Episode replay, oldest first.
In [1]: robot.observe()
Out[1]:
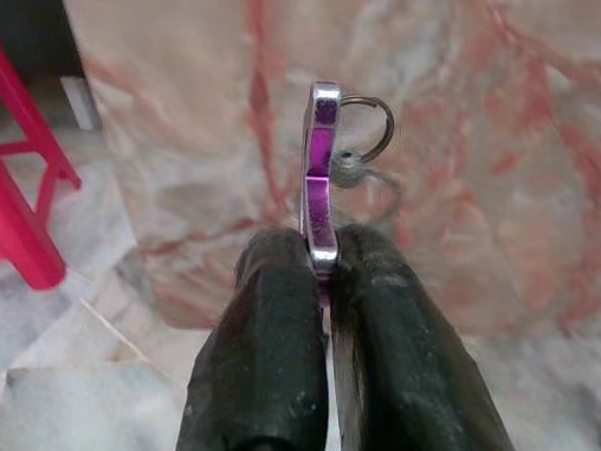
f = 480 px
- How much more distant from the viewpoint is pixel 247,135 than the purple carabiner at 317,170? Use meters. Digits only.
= 0.311
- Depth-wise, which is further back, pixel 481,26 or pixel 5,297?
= pixel 5,297
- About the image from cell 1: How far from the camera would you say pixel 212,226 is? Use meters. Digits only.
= 0.492
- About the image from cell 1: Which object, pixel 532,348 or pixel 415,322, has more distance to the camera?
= pixel 532,348
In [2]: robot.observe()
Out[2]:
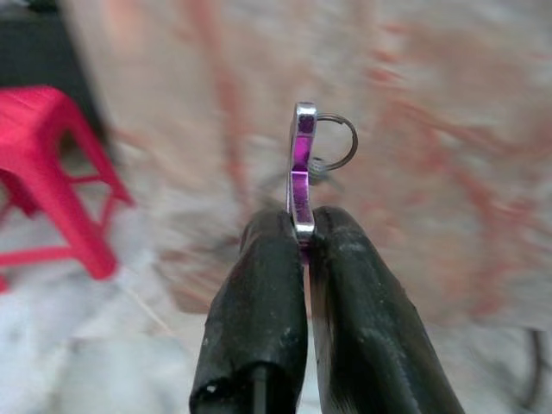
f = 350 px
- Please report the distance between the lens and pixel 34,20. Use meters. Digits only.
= 0.950
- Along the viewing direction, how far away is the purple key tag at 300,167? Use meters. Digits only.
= 0.101
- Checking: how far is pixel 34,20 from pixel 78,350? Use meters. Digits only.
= 0.872
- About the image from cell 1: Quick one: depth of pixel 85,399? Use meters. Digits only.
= 0.812
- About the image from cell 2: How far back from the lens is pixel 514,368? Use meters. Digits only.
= 0.799
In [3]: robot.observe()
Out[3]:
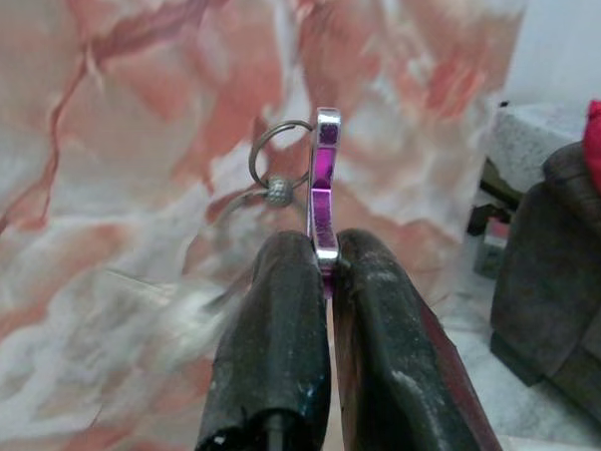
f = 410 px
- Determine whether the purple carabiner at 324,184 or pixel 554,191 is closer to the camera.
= purple carabiner at 324,184
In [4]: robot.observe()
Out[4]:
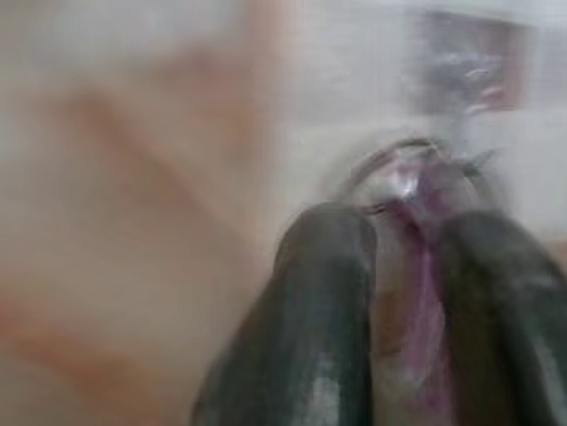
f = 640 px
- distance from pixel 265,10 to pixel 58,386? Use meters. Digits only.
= 0.083
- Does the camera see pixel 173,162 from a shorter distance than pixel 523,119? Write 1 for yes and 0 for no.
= 1
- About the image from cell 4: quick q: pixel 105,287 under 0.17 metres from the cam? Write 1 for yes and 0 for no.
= 1
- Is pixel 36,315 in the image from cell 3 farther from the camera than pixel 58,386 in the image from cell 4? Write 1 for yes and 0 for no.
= 1
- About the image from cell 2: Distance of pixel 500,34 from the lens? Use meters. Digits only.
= 0.310
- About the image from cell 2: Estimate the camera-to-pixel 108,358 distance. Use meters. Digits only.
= 0.828
